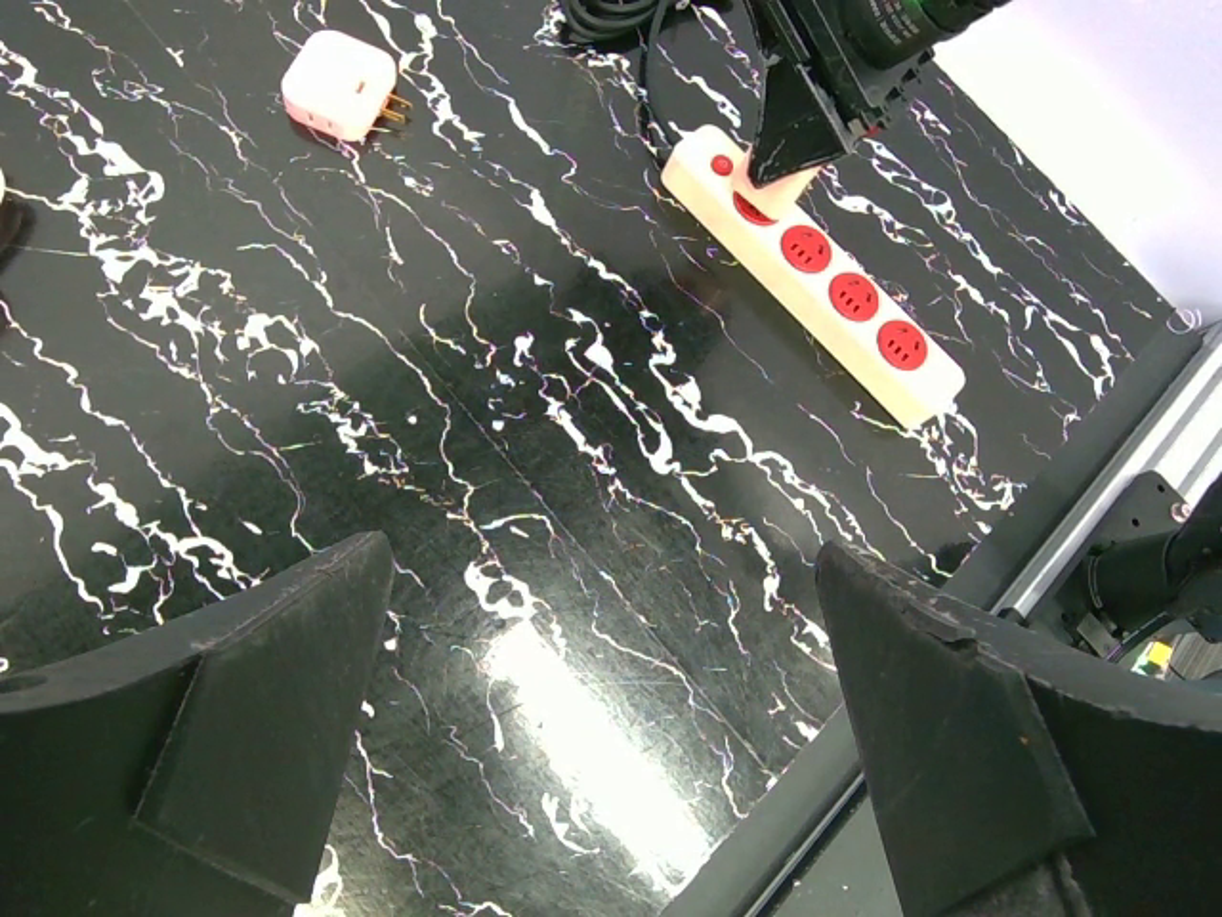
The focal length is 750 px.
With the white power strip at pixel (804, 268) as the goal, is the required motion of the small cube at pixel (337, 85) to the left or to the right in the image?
right
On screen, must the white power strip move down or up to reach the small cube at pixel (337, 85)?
up
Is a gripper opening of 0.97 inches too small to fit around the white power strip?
yes
